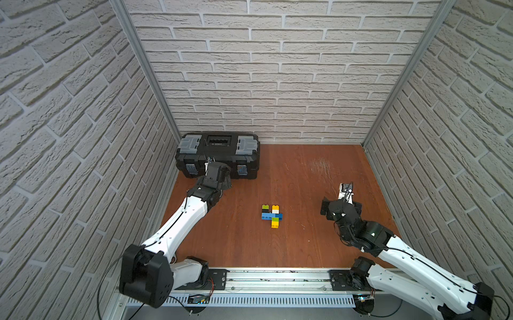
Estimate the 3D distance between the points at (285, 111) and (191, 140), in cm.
53.3
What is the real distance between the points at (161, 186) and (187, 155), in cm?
29.3
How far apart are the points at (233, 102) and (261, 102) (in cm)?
15.3
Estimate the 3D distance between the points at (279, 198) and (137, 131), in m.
0.720
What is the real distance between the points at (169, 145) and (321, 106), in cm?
89.9
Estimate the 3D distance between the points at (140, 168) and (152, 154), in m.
0.118
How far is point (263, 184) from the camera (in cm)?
105.3
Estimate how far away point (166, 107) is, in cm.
103.4
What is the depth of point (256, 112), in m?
1.111
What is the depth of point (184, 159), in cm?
93.0
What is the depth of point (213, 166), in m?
0.625
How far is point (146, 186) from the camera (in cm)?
90.9
